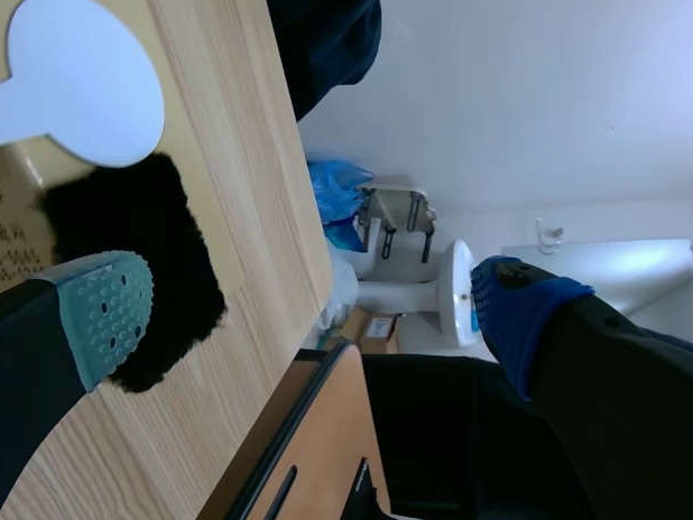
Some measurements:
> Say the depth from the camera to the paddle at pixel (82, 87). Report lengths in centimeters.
17.8 cm
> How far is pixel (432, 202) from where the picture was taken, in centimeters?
241.0 cm
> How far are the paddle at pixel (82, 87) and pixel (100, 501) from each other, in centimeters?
26.6 cm
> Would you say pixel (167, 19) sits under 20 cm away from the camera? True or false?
false
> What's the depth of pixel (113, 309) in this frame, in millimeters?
101 mm
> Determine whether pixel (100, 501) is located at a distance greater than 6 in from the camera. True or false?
true
